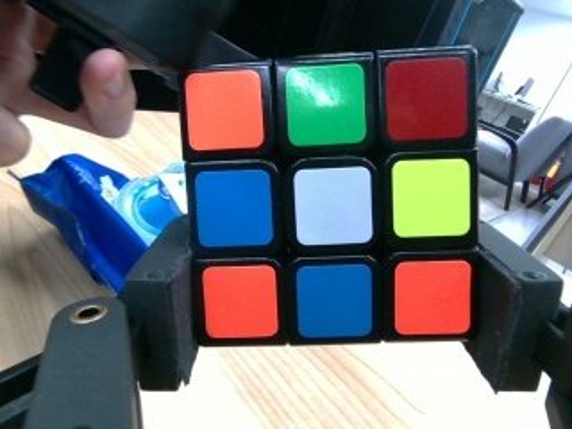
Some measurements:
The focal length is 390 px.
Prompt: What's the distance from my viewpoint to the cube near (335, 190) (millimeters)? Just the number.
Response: 75

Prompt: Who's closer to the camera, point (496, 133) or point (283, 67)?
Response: point (283, 67)

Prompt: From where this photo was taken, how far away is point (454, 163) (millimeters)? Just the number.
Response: 73

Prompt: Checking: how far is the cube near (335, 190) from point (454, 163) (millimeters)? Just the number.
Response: 23

